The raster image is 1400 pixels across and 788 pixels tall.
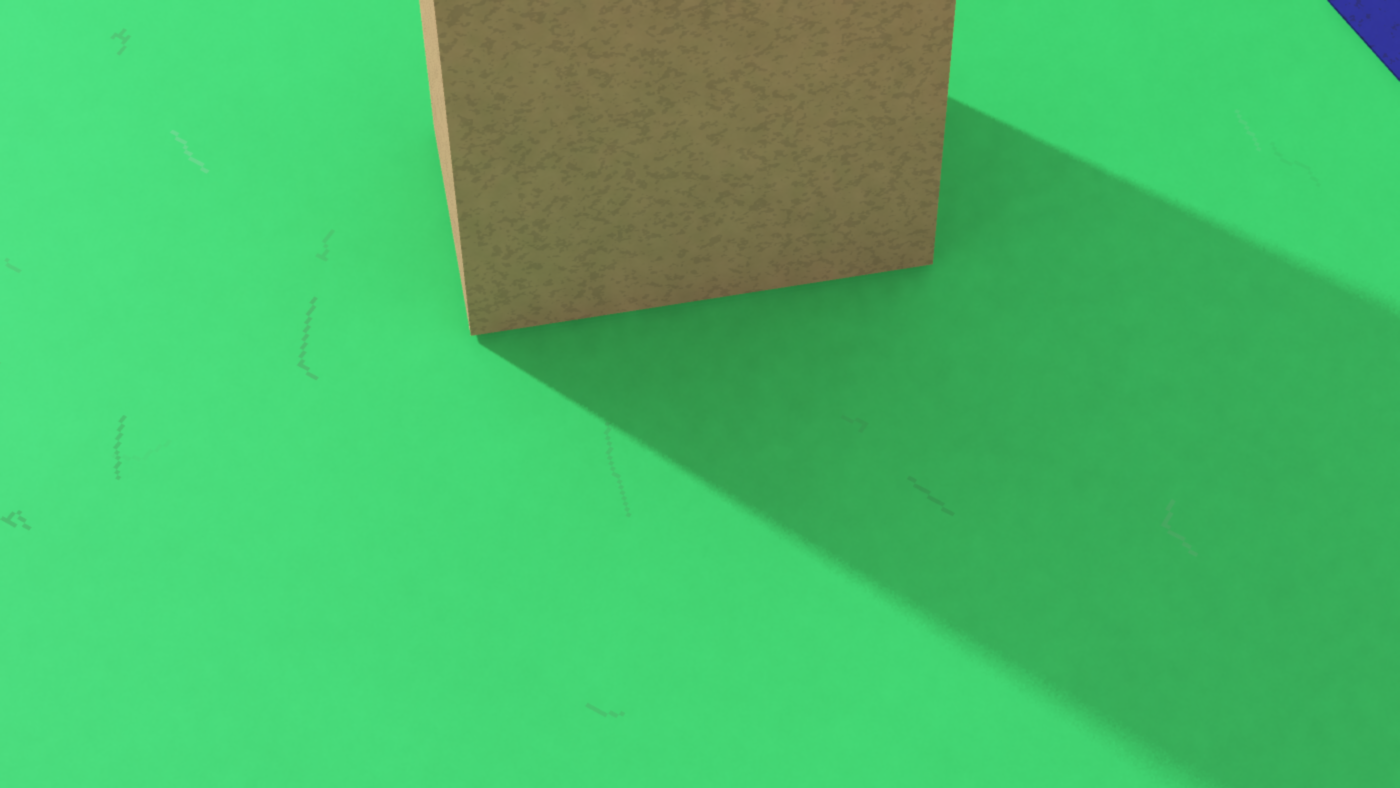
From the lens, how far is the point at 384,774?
20.43 inches

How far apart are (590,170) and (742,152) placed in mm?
23

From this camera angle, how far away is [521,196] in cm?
52.9

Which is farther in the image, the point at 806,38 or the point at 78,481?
the point at 78,481

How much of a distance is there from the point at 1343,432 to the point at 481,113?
0.144 metres

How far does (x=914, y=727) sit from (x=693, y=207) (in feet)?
0.281

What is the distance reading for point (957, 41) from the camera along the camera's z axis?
0.590 metres

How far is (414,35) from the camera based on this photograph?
591mm

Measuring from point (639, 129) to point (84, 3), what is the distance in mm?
123

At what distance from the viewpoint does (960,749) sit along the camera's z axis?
52.1 centimetres

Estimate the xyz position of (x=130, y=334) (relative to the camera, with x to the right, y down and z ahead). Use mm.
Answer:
(-90, -9, 560)

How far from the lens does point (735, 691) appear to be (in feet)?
1.725

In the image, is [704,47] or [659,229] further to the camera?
[659,229]

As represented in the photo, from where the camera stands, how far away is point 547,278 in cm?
54.9

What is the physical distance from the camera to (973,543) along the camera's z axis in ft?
1.768

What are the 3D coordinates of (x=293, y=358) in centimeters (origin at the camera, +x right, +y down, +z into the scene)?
(-6.4, -0.6, 55.7)

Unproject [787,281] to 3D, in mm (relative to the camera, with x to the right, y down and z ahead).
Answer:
(14, -18, 562)

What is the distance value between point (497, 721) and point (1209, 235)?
0.141m

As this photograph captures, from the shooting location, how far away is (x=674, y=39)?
504 mm

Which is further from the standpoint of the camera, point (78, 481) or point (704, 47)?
point (78, 481)

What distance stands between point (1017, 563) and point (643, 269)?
0.242 feet
